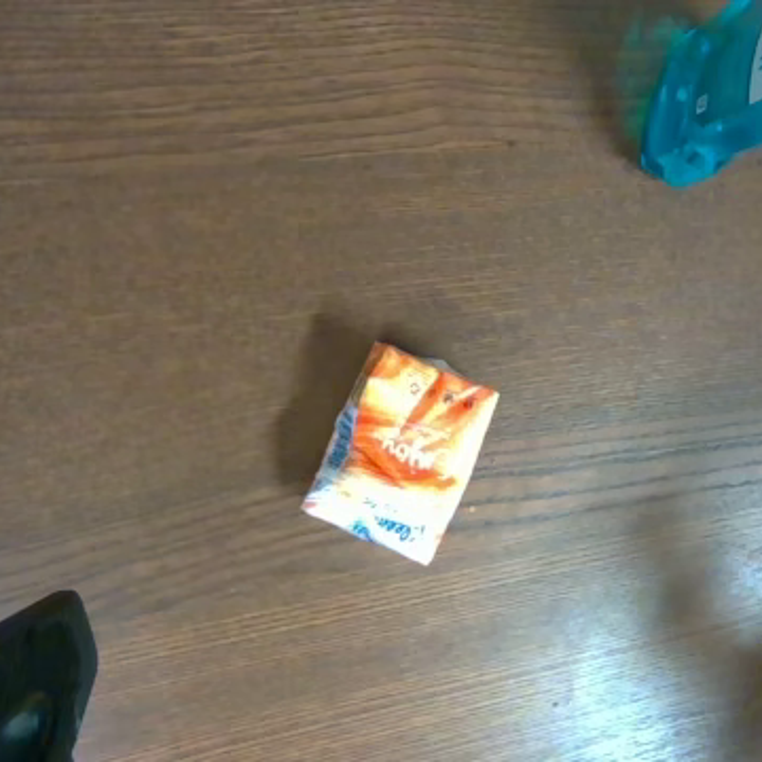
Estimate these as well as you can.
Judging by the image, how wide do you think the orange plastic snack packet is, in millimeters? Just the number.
54
